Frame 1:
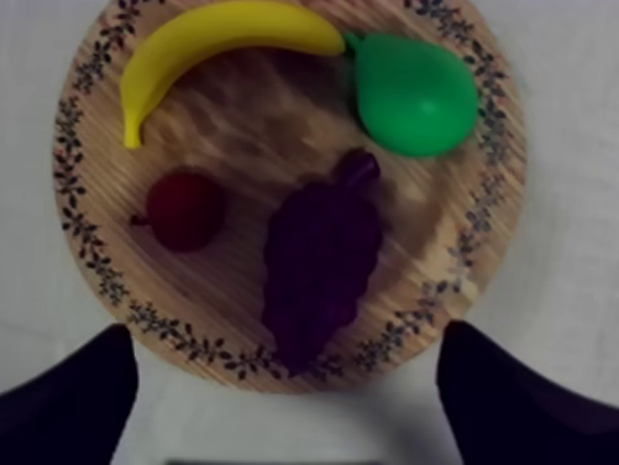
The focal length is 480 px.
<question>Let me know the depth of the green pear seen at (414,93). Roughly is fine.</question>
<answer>9 inches</answer>
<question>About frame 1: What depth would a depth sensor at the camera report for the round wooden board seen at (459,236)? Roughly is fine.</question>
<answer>11 inches</answer>
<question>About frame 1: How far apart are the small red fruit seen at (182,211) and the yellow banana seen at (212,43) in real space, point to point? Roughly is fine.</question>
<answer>4 inches</answer>
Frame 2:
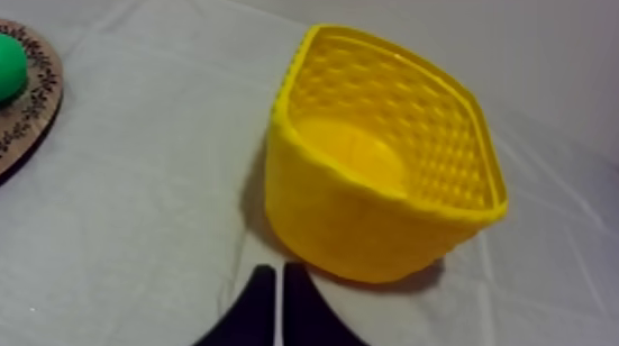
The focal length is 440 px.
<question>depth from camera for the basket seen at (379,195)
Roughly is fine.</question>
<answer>10 inches</answer>
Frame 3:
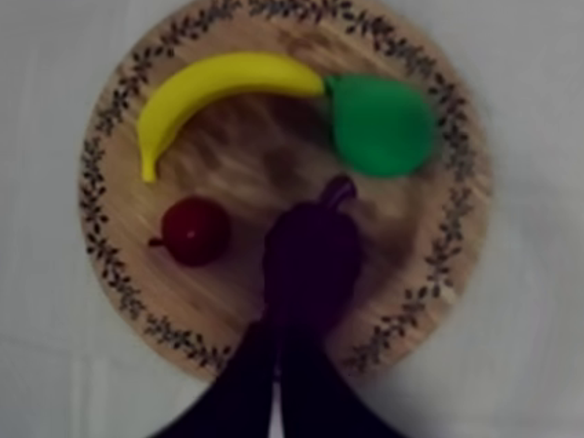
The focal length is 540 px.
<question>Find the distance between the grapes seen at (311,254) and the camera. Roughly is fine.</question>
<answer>13 inches</answer>
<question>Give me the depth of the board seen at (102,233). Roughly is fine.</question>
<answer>16 inches</answer>
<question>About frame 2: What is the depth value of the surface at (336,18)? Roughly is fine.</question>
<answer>25 inches</answer>
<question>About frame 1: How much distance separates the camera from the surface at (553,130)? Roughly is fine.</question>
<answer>11 inches</answer>
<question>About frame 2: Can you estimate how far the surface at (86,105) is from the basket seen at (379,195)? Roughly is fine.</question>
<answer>11 inches</answer>
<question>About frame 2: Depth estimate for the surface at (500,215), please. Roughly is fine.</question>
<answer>11 inches</answer>
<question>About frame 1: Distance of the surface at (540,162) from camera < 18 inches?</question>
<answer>Yep</answer>
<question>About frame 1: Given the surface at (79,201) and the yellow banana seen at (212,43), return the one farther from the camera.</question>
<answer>The surface at (79,201)</answer>
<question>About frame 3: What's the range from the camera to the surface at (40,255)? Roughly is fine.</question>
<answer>16 inches</answer>
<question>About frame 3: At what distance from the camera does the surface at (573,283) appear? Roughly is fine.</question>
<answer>14 inches</answer>
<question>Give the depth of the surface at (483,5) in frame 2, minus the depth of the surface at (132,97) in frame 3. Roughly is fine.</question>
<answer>8 inches</answer>
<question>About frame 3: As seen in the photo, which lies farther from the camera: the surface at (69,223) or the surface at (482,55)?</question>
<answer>The surface at (69,223)</answer>
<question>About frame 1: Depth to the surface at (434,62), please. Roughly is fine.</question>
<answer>9 inches</answer>
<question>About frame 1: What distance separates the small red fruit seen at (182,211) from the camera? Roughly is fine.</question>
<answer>10 inches</answer>
